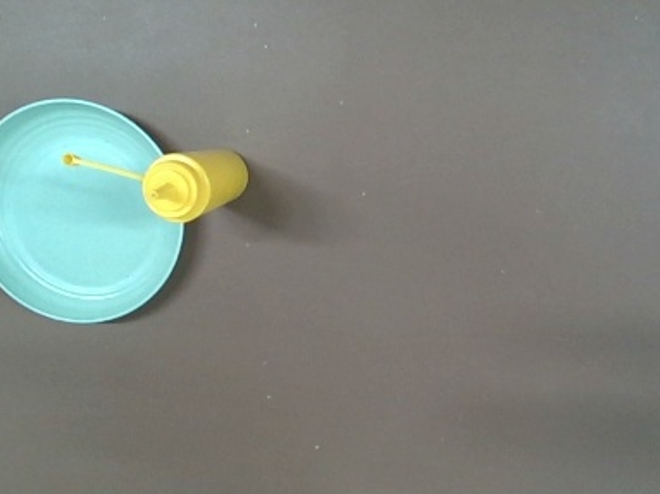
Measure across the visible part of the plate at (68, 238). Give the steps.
True span ≈ 19.8 cm
Opposite edges: (38, 101), (101, 320)
Span in pixels = sqrt((101 - 38)^2 + (320 - 101)^2) = 228 px
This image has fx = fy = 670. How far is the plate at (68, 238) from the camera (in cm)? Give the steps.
Distance = focal length * true span / span in pixels = 670 * 19.8 / 228 = 58.2 cm
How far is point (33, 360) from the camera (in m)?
0.64
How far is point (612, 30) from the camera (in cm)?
54.9
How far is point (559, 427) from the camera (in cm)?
62.0
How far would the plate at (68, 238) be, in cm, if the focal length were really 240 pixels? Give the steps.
Distance = focal length * true span / span in pixels = 240 * 19.8 / 228 = 20.8 cm
